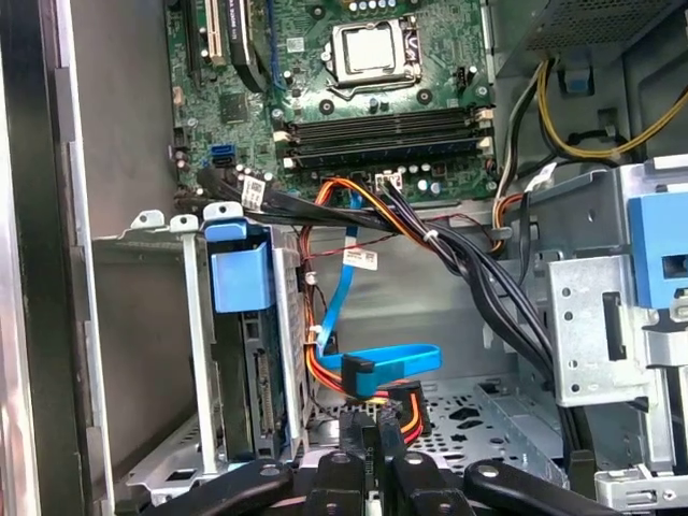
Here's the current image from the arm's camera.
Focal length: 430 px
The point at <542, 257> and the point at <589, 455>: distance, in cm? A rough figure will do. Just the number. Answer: 12
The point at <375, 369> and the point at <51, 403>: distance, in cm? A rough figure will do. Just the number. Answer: 14
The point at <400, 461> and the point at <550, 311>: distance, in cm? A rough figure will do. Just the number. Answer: 10
